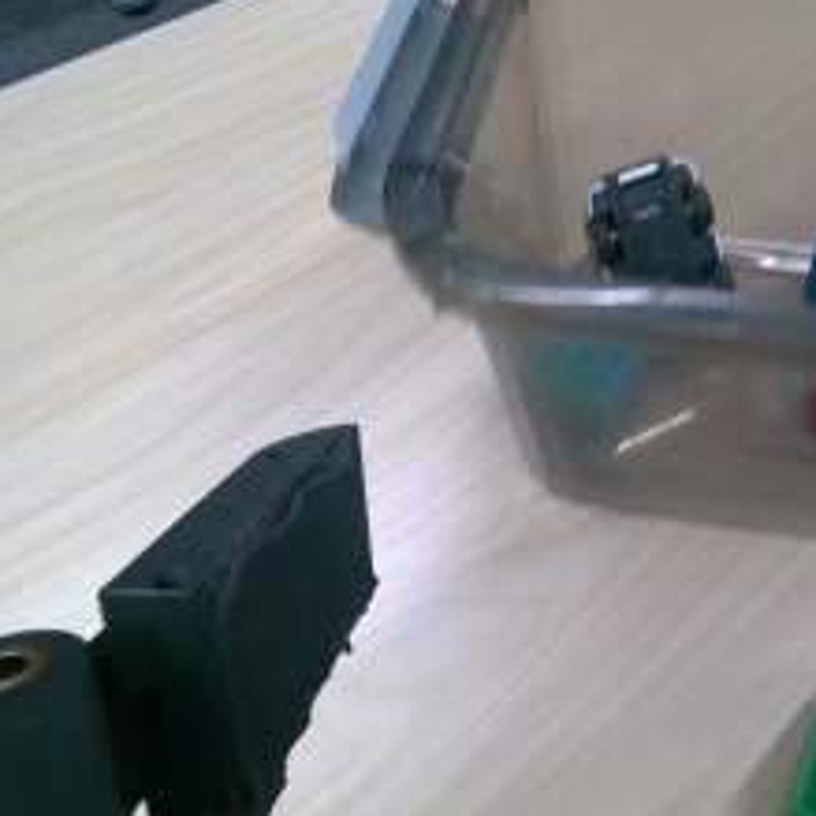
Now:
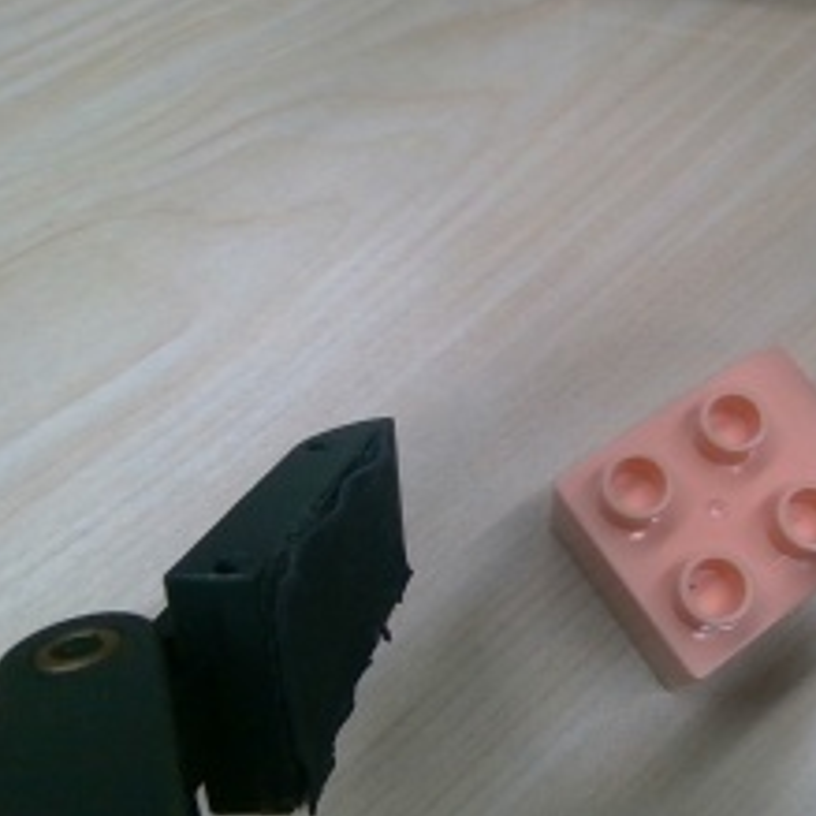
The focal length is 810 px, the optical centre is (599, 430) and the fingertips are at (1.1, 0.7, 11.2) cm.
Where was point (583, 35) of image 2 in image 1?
[596, 552]
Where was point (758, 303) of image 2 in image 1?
[688, 757]
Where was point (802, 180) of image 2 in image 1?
[726, 664]
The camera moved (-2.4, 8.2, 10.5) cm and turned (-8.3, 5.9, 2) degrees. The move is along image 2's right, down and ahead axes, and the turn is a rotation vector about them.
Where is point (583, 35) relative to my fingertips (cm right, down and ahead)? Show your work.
Same point in image 1: (596, 552)
Lens distortion: small
With the camera's turn undone = (596, 552) rotated by (8.3, -5.9, -2) degrees = (515, 435)
Shift in y = 435 - 35 = 400 px
Pixels from centre = 435 - 430 = 5 px
Depth = (focal length * move down - pixels from centre * move ahead) / shift = (810 * 8.2 - 5 * 10.5) / 400 = (6642 - 52.5) / 400 = 6589.5 / 400 = 16.5 cm
Right of the camera = (x - centre x) * depth / focal length = (583 - 599) * 16.5 / 810 = -0.3 cm
Down from the camera = (y - centre y) * depth / focal length = (35 - 430) * 16.5 / 810 = -8.0 cm
From the fingertips = (right, down, depth) - fingertips = (-0.3, -8.0, 16.5) - (1.1, 0.7, 11.2) = (-1.4, -8.7, 5.3) cm
Between the fingers? no
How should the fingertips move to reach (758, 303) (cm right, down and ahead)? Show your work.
Same point in image 1: (688, 757)
Lens distortion: small
With the camera's turn undone = (688, 757) rotated by (8.3, -5.9, -2) degrees = (611, 624)
Shift in y = 624 - 303 = 321 px
Pixels from centre = 624 - 430 = 194 px
Depth = (focal length * move down - pixels from centre * move ahead) / shift = (810 * 8.2 - 194 * 10.5) / 321 = (6642 - 2037) / 321 = 4605 / 321 = 14.3 cm
Right of the camera = (x - centre x) * depth / focal length = (758 - 599) * 14.3 / 810 = 2.8 cm
Down from the camera = (y - centre y) * depth / focal length = (303 - 430) * 14.3 / 810 = -2.2 cm
From the fingertips = (right, down, depth) - fingertips = (2.8, -2.2, 14.3) - (1.1, 0.7, 11.2) = (1.7, -2.9, 3.1) cm
Between the fingers? no
